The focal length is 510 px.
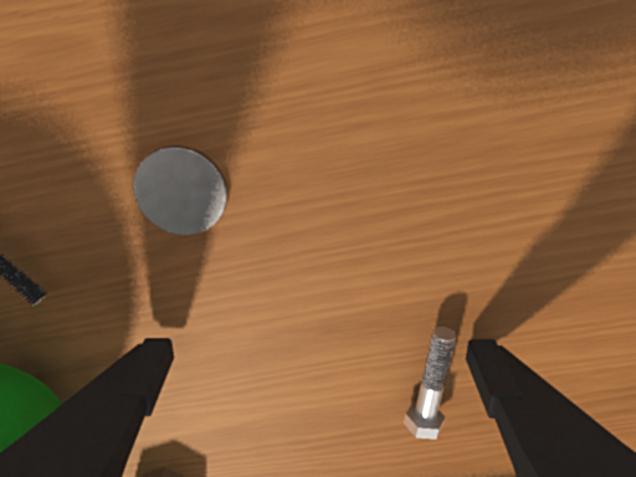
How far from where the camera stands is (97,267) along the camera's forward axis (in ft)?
0.411

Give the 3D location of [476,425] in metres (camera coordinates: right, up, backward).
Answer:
(0.045, -0.053, -0.144)

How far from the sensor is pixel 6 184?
0.381 feet

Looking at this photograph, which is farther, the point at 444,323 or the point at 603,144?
the point at 444,323

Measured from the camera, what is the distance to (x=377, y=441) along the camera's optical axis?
5.85 inches

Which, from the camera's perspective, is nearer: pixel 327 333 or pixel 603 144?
pixel 603 144

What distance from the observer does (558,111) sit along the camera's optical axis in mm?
105

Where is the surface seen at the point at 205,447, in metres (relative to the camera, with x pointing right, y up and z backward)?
(-0.034, -0.062, -0.152)

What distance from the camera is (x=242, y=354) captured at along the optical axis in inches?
5.35

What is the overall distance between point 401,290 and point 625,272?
0.053 m

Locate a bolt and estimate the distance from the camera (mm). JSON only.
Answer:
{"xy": [431, 388], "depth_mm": 130}

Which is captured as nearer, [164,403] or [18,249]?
[18,249]

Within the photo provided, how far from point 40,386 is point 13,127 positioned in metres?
0.063

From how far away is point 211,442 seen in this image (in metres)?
0.151

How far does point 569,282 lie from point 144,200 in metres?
0.102

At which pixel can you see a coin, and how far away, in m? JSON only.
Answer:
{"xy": [180, 190], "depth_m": 0.113}

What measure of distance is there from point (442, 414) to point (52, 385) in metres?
0.109

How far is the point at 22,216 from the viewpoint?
0.393ft

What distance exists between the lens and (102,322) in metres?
0.133
